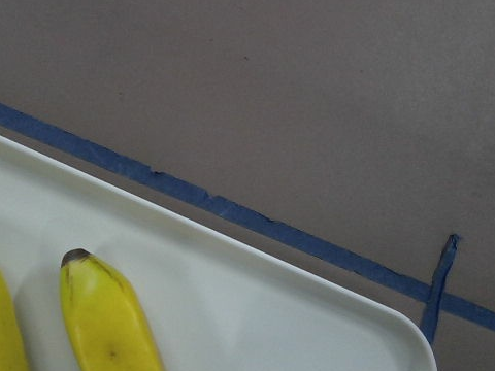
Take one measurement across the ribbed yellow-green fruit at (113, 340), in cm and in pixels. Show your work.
True span ≈ 3.1 cm
Endpoints: (75, 355), (148, 328)
Span in pixels = √((148 − 75)² + (355 − 328)²) = 78 px
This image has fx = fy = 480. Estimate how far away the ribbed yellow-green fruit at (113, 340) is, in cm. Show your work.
Depth = focal length × true span / span in pixels = 480 × 3.1 / 78 = 19.1 cm
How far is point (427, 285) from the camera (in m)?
0.256
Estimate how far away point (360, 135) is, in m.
0.264
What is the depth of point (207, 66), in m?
0.254
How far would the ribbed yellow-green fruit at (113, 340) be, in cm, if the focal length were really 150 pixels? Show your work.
Depth = focal length × true span / span in pixels = 150 × 3.1 / 78 = 6.0 cm
